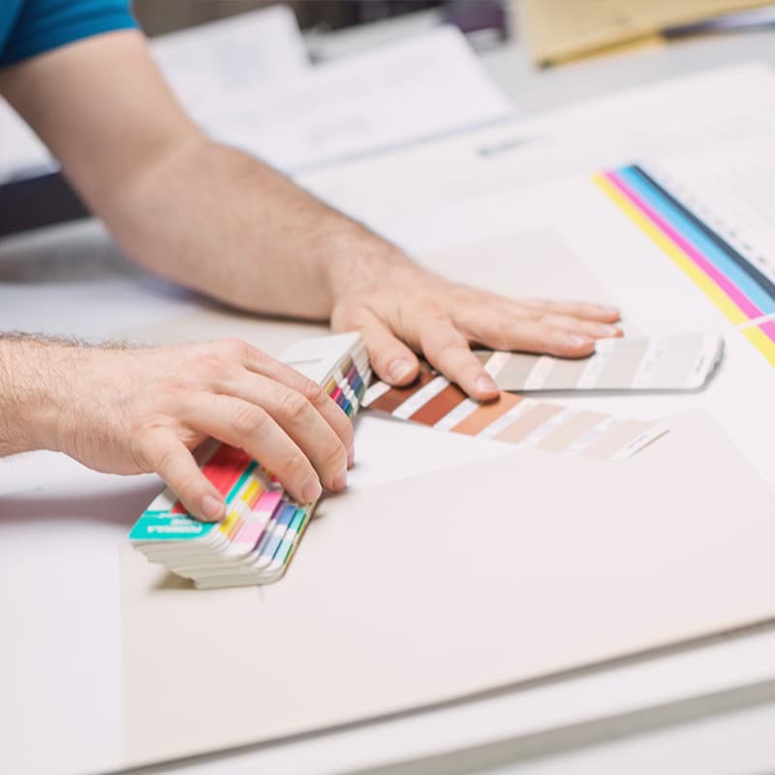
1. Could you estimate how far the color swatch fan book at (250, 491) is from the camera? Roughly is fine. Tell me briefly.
The distance from the camera to the color swatch fan book at (250, 491) is 87 cm.
